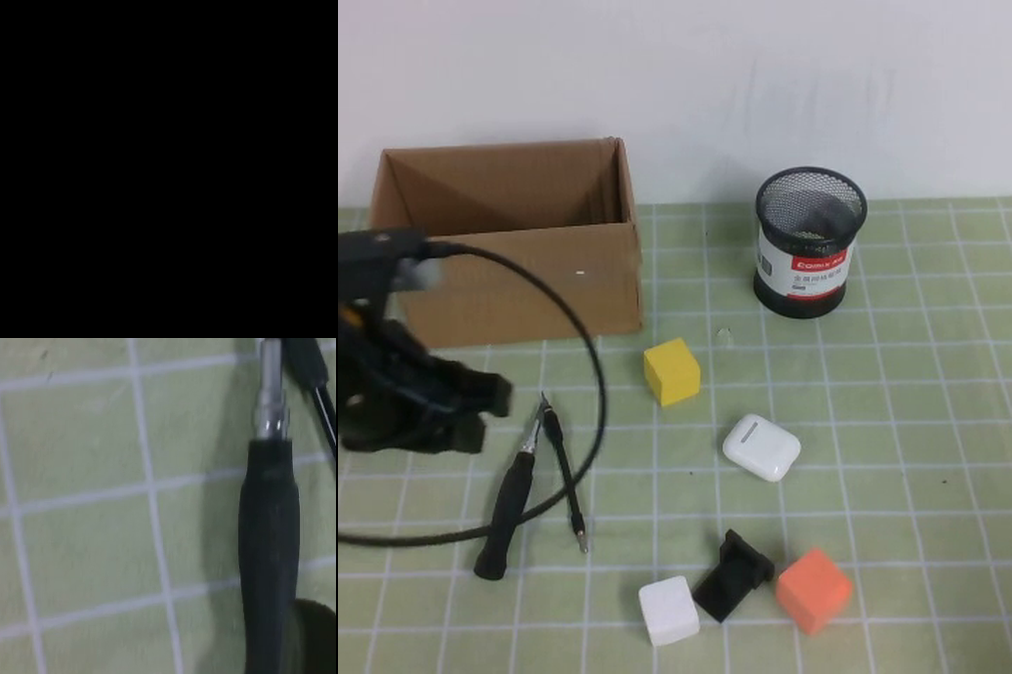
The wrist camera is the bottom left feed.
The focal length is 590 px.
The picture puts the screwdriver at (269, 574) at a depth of 213 mm.
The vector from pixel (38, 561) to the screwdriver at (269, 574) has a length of 82 mm.
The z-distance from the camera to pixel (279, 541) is 212 mm.
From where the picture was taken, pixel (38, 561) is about 206 mm away.
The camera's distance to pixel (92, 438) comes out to 211 mm.
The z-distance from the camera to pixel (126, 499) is 214 mm.
